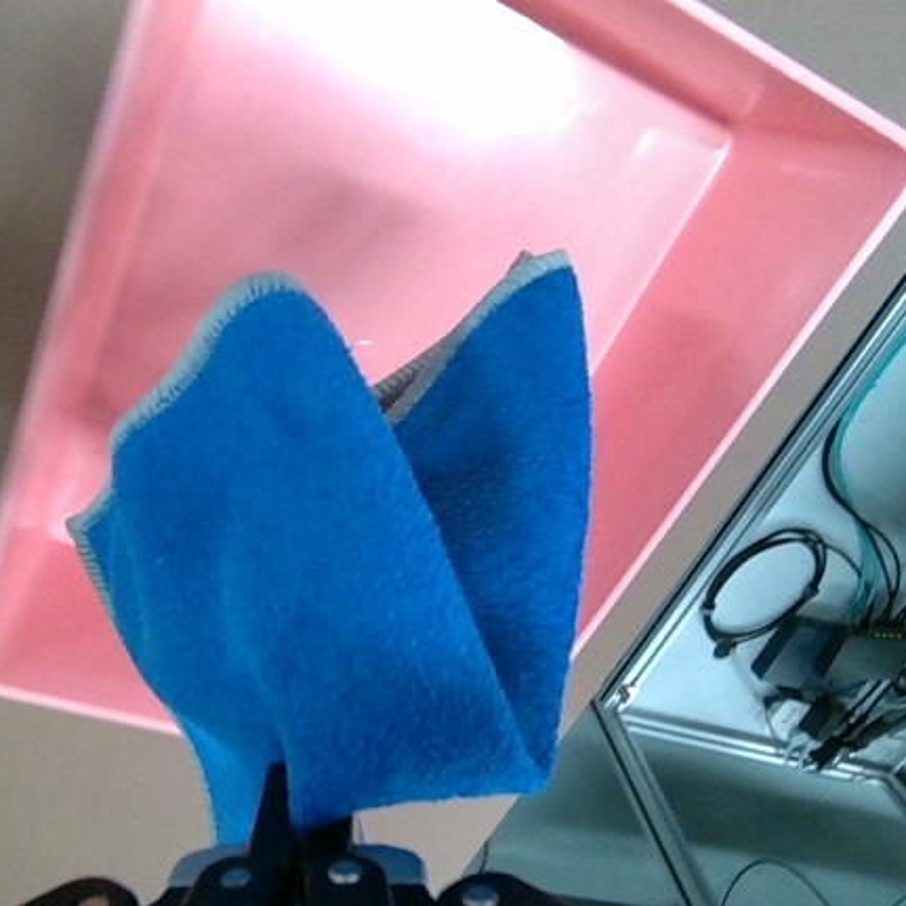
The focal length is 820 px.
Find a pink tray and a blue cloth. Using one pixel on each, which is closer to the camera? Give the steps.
Pink tray: at (373, 148), depth ≈ 32.6 cm
Blue cloth: at (335, 572), depth ≈ 13.6 cm
Compare the depths: 13.6 < 32.6
Closer to the camera: blue cloth
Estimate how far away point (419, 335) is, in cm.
37.1
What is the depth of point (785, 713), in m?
1.547
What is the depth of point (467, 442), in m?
0.156
